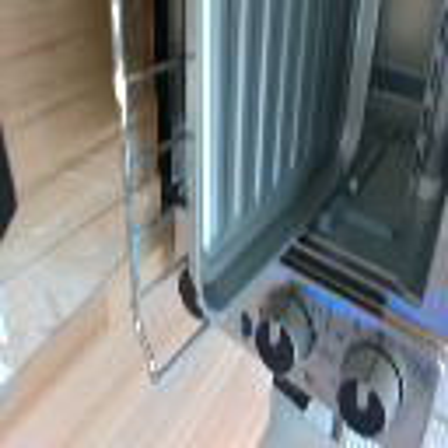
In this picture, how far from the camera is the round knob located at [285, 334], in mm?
274 millimeters.
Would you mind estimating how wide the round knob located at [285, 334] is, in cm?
3 centimeters.
